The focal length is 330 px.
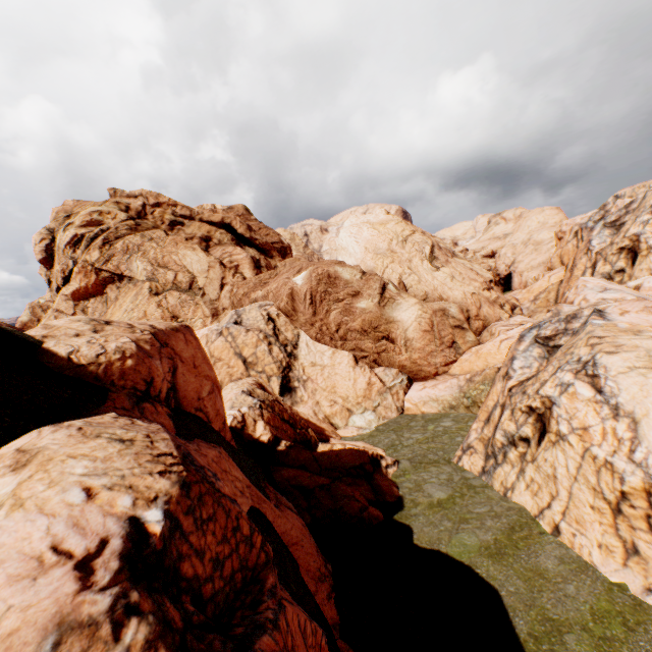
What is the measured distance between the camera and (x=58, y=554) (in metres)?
2.51

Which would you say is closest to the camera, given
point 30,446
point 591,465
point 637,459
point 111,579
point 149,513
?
point 111,579

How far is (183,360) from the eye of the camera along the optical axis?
32.8ft

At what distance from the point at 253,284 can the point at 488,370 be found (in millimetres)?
25723

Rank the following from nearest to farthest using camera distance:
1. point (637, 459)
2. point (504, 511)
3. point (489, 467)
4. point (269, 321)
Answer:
point (637, 459) < point (504, 511) < point (489, 467) < point (269, 321)

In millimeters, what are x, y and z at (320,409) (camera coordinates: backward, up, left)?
(-26250, -6686, 451)

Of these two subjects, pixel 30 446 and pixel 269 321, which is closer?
pixel 30 446

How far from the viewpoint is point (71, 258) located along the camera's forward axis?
35.3m

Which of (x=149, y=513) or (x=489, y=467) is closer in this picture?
(x=149, y=513)

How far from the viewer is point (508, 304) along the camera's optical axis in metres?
36.4

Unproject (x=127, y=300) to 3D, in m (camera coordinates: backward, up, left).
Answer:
(-34.62, 2.76, 21.05)

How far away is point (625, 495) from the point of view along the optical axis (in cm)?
916

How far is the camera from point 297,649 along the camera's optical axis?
12.0 feet

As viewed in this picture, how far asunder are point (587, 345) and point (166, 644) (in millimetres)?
14147

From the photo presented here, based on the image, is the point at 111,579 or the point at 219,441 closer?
the point at 111,579

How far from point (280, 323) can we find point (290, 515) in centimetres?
2164

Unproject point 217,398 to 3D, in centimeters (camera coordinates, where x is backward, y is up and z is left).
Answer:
(-1113, -249, 371)

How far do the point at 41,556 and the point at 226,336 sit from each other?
90.0 ft

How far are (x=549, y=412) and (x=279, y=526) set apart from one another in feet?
33.6

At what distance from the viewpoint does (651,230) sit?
26719 millimetres

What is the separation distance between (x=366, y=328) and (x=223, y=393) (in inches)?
523

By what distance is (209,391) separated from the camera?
10688mm

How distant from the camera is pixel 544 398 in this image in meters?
12.3
